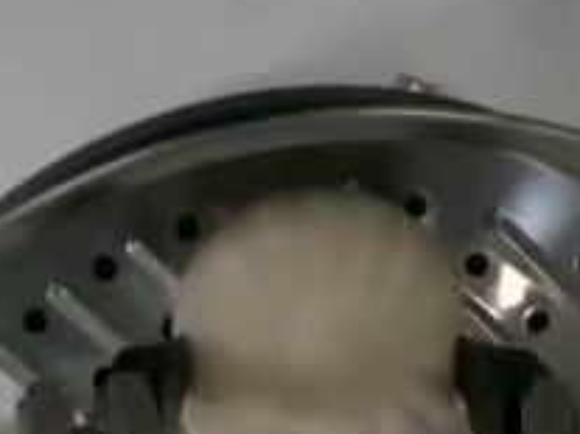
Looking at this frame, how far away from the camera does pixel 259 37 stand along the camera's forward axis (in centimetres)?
38.5

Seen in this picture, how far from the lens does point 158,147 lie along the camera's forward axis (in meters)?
0.22

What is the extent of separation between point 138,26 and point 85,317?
16.1 centimetres

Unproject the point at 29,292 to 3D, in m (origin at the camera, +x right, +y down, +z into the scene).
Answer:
(-0.072, 0.020, 0.255)

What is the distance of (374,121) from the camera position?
7.28 inches

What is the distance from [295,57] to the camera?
388 millimetres

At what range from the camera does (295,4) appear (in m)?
0.39

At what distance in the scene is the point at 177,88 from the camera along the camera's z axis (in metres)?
0.38

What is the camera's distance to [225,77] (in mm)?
385

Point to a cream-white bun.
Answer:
(315, 320)

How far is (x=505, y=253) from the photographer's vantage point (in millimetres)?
271

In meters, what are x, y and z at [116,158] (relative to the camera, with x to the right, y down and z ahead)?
(-0.043, -0.015, 0.226)

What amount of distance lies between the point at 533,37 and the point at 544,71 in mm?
16
